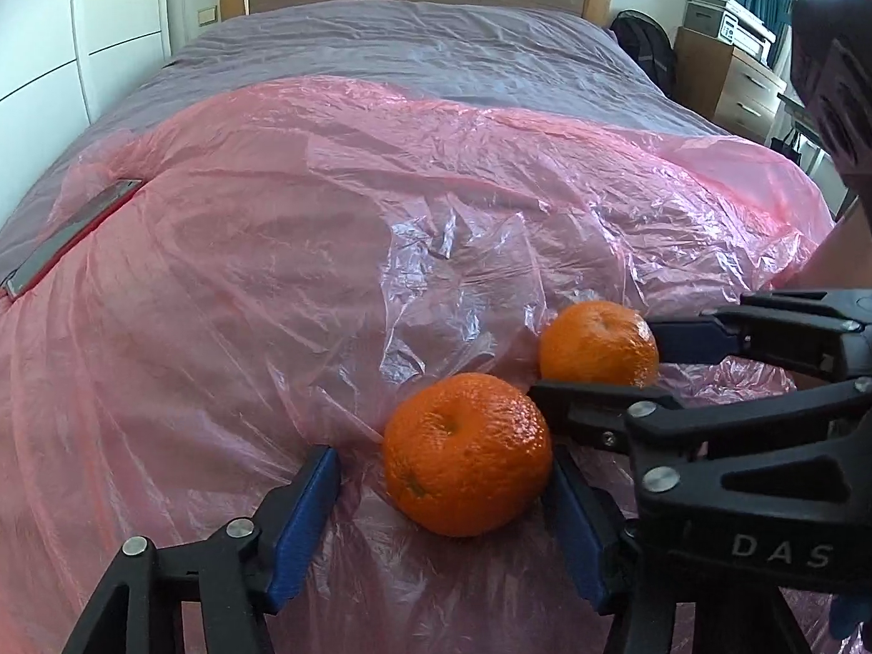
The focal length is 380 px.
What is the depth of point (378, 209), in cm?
16.7
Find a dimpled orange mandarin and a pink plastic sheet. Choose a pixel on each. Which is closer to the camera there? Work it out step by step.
Dimpled orange mandarin: pixel (466, 448), depth ≈ 9.0 cm
Pink plastic sheet: pixel (321, 248), depth ≈ 15.1 cm
Comparison: 9.0 < 15.1
Closer to the camera: dimpled orange mandarin
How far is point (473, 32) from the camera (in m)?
0.769
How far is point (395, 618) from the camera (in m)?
0.087
